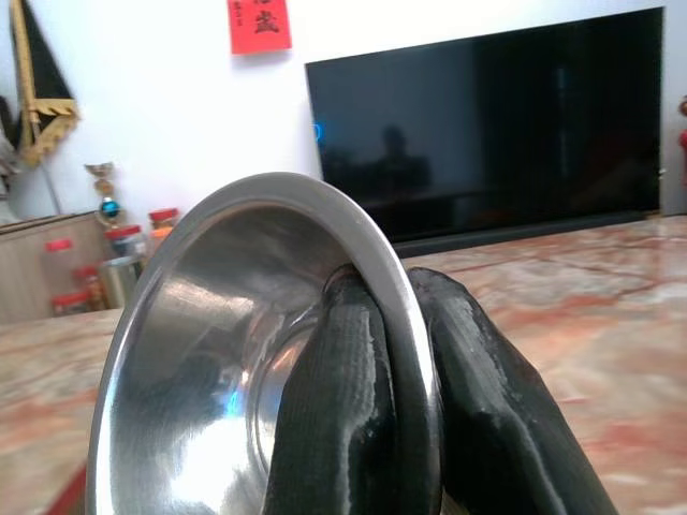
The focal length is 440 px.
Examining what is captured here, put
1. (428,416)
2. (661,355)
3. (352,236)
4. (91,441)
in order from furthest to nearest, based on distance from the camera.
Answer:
(661,355)
(91,441)
(352,236)
(428,416)

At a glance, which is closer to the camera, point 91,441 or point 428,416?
point 428,416

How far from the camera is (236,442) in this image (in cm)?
14.1

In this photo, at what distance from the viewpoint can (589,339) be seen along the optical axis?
47.3 cm

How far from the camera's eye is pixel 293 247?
0.12m

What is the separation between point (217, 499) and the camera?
0.13m

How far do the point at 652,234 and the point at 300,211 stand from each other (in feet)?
3.35

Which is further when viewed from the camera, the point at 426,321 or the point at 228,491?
the point at 228,491

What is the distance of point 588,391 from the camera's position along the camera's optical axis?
1.251 ft

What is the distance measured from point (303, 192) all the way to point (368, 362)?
5.0cm

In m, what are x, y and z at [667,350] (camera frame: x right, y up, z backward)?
(0.322, -0.093, -0.428)

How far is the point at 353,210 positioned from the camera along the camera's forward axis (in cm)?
8.8

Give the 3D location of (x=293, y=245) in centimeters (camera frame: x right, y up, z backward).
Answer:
(-1.4, 0.3, -12.4)

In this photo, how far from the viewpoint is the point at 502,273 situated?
75.7cm

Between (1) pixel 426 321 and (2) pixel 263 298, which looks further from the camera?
(2) pixel 263 298

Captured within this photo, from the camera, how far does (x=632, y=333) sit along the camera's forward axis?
47.2 cm

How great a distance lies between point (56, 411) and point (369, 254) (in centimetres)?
58.2

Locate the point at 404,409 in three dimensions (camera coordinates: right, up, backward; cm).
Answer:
(0.9, -2.3, -6.5)

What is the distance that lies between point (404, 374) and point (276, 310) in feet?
0.28

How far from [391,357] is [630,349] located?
47.6cm

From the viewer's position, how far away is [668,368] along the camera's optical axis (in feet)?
1.30

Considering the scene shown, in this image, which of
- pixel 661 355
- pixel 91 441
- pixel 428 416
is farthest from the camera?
pixel 661 355

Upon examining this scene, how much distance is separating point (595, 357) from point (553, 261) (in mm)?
389
